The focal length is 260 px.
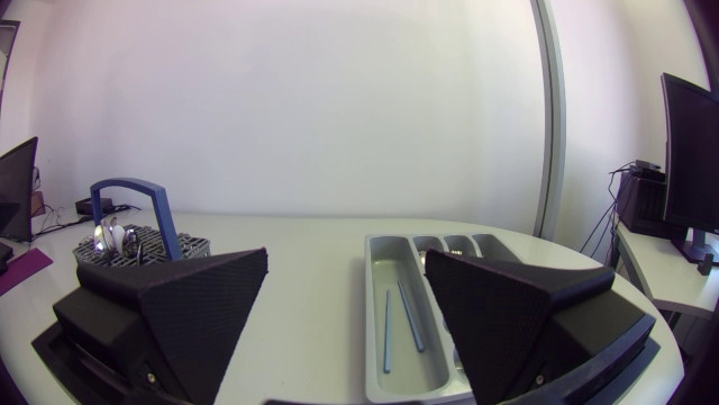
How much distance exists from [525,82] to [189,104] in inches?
48.53

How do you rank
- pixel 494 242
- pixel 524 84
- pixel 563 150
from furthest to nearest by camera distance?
pixel 524 84 → pixel 563 150 → pixel 494 242

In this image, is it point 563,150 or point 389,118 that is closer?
point 563,150

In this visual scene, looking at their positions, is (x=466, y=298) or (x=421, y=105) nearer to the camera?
(x=466, y=298)

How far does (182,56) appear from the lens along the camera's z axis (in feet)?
2.365

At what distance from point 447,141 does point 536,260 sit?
0.465 m

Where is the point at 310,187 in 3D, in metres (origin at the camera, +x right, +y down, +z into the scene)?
(-0.124, -0.007, 0.813)

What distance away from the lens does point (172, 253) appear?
0.759 feet

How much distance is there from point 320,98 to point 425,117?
1.094 ft

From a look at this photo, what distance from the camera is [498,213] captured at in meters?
0.815

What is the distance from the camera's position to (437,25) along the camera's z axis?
694 millimetres

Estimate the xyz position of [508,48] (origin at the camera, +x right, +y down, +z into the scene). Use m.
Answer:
(0.580, -0.513, 0.695)

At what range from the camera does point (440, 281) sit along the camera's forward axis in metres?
0.090

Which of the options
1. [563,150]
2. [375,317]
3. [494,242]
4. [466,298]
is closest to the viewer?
[466,298]

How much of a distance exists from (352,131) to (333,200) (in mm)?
229

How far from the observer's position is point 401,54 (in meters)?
0.723

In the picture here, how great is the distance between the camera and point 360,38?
71.5 centimetres

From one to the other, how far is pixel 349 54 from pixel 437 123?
0.354 meters

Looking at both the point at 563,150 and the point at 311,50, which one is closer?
the point at 563,150

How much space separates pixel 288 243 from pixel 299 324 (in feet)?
0.977

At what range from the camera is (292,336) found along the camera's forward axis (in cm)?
29.3

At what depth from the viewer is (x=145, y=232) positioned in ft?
1.039

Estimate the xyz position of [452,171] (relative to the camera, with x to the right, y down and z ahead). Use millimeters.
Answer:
(339, -59, 793)
